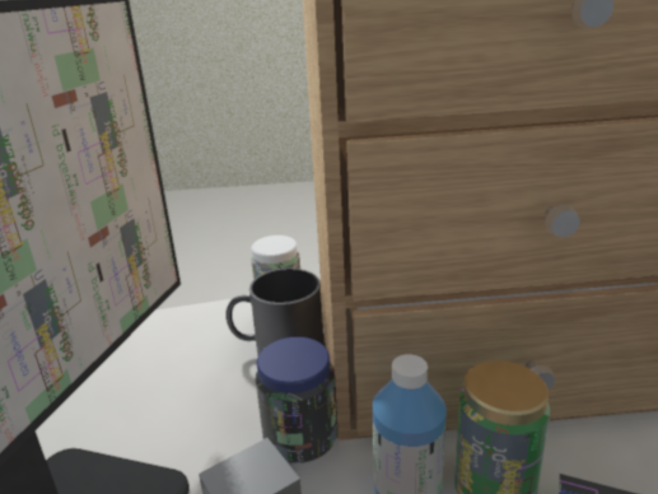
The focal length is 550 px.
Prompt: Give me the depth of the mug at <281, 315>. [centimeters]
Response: 67.3

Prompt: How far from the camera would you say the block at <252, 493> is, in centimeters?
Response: 48.9

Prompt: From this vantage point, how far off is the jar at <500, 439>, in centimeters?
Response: 46.4

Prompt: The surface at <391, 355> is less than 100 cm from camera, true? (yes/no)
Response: yes

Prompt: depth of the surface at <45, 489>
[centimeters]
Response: 48.1

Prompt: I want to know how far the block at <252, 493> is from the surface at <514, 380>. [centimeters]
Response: 25.1

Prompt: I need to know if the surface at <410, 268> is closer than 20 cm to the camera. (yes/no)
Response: no

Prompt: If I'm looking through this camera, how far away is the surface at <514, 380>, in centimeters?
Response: 48.8

